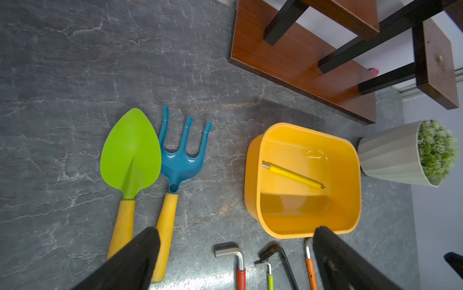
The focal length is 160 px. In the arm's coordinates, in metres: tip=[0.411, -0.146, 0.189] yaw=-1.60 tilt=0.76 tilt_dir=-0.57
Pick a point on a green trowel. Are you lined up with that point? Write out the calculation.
Green trowel: at (131, 154)
Going straight down, the gripper lands at: (185, 196)
Gap right in the picture: about -0.075 m
Gap up in the picture: about 0.058 m
Picture right, in the arm's axes = (cos(yaw), sin(yaw)) = (cos(-1.60), sin(-1.60)) = (-0.029, -1.000)
Picture up, in the arm's axes = (-sin(yaw), cos(yaw)) = (1.000, -0.029)
Move = gap right * picture right + gap up * picture up = -0.075 * (-0.029, -1.000) + 0.058 * (1.000, -0.029) = (0.060, 0.073) m
Goal = tip + move = (0.411, -0.146) + (0.060, 0.073) = (0.471, -0.073) m
Length of the move = sqrt(0.060^2 + 0.073^2) = 0.094 m
Lined up (within 0.02 m)? 0.094 >= 0.02, so no
